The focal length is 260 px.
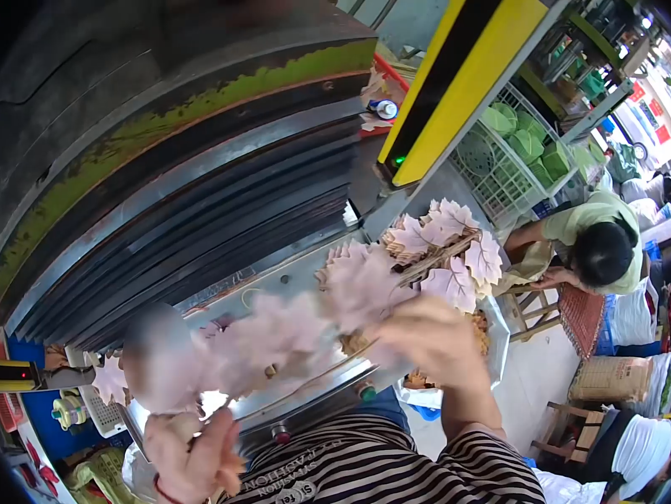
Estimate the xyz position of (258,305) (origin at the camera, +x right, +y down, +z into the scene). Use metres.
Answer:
(-0.073, 0.050, 0.234)

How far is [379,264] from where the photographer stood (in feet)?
0.85

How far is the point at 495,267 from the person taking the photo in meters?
0.36

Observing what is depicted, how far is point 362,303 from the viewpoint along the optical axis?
0.24 metres

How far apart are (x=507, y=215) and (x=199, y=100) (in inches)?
30.70

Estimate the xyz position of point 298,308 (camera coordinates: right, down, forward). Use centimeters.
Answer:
(-3.5, 5.3, 24.0)

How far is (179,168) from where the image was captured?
0.493 ft

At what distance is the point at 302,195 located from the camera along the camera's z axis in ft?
0.88

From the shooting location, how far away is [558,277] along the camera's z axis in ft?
2.07

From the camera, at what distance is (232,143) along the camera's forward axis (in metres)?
0.16

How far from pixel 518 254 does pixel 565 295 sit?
0.852 feet

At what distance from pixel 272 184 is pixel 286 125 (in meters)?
0.06

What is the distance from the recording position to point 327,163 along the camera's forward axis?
0.788ft

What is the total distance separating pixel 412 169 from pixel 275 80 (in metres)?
0.11

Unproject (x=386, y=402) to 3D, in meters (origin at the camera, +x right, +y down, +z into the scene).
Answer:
(0.095, 0.285, 0.423)

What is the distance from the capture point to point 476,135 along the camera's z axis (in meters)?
0.58
